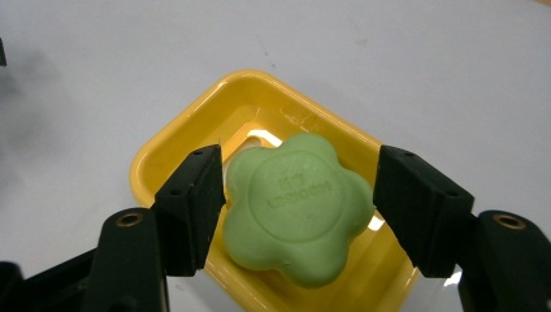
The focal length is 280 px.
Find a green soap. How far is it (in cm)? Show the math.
Position in the image: (295, 208)
Opposite edges: (227, 183), (365, 228)
Size in pixels = √((365 - 227)² + (228 - 183)²) = 145 px
Real size ≈ 5.9 cm
Distance = focal length · real size / size in pixels = 280 · 5.9 / 145 = 11.4 cm
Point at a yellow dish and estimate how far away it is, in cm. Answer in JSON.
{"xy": [189, 130], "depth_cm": 14.8}
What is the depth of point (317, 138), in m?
0.127
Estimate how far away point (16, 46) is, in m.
0.230
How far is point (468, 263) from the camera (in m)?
0.067
